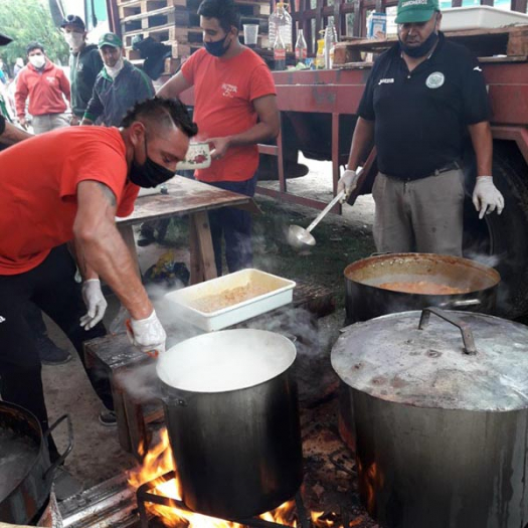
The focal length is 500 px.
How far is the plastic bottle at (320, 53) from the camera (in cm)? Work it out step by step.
Opposite edges: (319, 38), (319, 69)
Actual size ≈ 35.5 cm
Apparent size = 69 - 38 = 31 px
Distance = focal length * actual size / apparent size = 500 * 35.5 / 31 = 572.6 cm
